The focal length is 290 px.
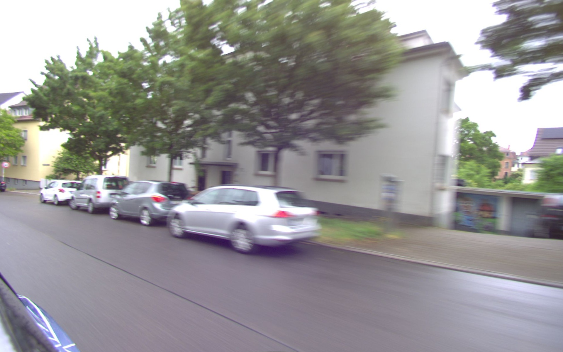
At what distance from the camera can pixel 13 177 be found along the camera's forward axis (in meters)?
34.3

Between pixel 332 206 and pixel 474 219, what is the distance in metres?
9.37

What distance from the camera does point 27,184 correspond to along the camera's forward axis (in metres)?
33.1

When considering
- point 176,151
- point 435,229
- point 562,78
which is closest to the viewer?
point 562,78

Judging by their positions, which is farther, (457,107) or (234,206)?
(457,107)

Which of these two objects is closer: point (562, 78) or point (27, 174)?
point (562, 78)

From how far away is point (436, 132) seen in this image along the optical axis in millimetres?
9945

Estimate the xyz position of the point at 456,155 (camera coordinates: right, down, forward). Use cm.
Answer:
(758, -82, 1238)

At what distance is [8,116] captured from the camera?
30.9 m

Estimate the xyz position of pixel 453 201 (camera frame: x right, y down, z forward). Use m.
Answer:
(7.46, 1.08, 12.37)

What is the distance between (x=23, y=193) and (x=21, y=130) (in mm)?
9961

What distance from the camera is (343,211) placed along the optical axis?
1208 centimetres

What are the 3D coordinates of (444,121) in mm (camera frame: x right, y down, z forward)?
(5730, -1794, 10021)

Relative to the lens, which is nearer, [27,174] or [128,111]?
[128,111]

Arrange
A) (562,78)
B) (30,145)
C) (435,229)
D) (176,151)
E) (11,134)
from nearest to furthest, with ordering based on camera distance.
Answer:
(562,78) → (435,229) → (176,151) → (11,134) → (30,145)

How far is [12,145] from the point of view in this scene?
30.8 m

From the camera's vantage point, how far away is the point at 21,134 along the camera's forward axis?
3187 centimetres

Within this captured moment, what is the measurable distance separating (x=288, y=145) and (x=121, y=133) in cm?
1428

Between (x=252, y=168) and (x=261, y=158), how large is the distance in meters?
0.77

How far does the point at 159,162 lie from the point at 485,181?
35.1m

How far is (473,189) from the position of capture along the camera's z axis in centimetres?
1558

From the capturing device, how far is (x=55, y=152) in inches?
1304

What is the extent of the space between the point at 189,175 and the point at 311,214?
14.6 m
